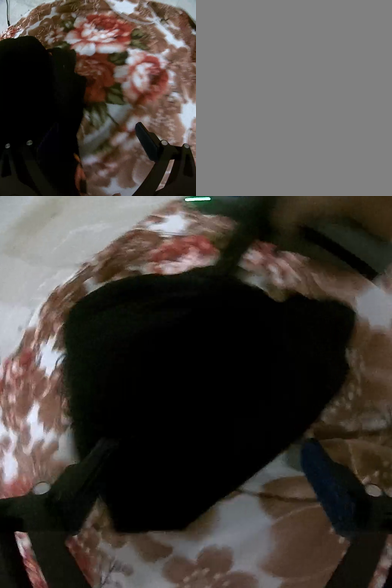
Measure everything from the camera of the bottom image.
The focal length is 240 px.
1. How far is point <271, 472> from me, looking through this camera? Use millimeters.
Approximately 190mm.
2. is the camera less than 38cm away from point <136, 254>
Nope.
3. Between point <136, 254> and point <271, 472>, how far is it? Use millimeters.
Approximately 567mm.
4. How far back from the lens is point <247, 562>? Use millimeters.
Approximately 158mm.
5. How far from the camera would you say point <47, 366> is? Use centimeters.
Approximately 49.4cm.
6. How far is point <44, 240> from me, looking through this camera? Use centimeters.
Approximately 43.4cm.
